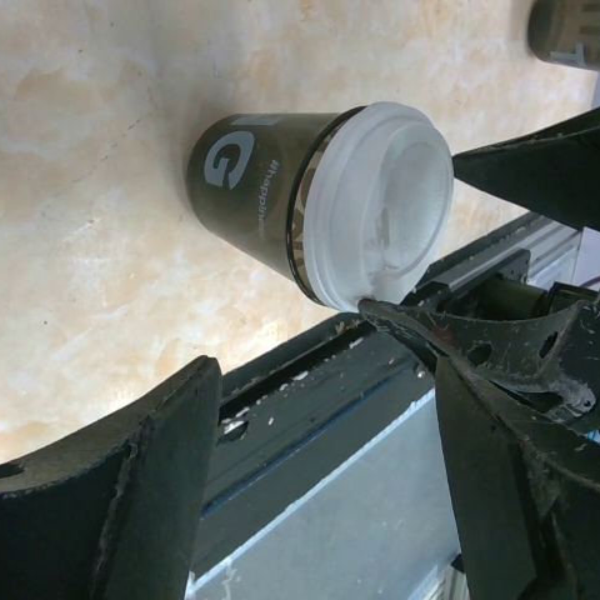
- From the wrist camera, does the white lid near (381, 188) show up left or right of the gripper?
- Right, as far as I can tell.
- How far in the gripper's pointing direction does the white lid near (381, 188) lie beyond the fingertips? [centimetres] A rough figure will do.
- 9 centimetres forward.
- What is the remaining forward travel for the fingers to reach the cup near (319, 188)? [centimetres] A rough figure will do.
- Close to 8 centimetres.
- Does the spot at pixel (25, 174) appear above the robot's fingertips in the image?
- Yes.
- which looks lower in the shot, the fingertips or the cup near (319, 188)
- In the shot, the fingertips appear lower than the cup near (319, 188).
